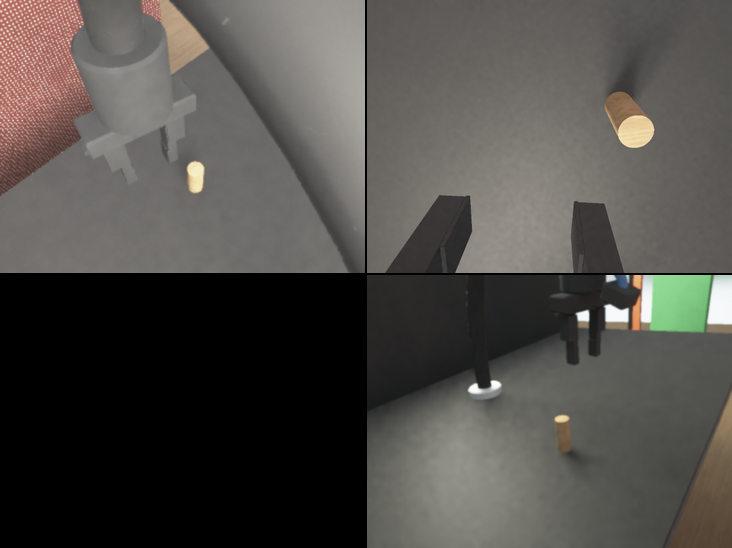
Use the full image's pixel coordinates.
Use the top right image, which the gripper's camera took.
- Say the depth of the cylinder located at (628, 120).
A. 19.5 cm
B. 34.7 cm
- A.
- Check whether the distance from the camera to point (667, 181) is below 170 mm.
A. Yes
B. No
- B.
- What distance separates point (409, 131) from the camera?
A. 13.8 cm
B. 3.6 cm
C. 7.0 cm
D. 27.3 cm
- D.
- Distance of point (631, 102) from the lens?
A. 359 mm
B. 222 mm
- B.
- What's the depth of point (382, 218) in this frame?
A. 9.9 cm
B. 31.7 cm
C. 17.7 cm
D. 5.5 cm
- B.
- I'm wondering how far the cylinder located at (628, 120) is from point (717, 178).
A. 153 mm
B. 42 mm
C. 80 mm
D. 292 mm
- A.
